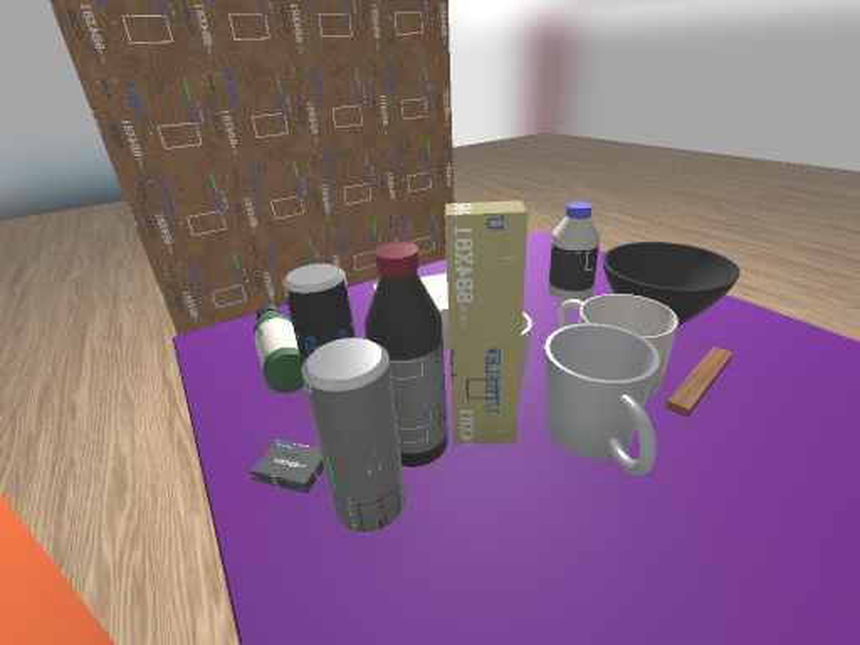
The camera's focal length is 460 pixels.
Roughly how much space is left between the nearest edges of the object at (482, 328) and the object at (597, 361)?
2.2 centimeters.

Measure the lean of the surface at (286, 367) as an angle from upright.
0°.

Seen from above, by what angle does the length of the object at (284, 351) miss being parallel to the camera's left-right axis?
65°.

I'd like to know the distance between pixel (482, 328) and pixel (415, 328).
5.2 centimeters.

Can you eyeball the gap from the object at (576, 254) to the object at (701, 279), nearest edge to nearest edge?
1.7 centimeters.

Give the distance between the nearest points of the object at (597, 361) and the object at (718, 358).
4.5 centimeters.

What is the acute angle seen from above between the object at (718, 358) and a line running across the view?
45°.

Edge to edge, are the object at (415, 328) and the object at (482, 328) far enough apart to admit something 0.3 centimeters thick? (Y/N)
Y.

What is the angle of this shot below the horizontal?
30°.

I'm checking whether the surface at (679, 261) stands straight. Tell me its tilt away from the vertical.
25°.

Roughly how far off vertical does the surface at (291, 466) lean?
90°.

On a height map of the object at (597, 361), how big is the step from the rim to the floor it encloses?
7.7 centimeters.

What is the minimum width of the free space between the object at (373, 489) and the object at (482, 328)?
6.0 centimeters.

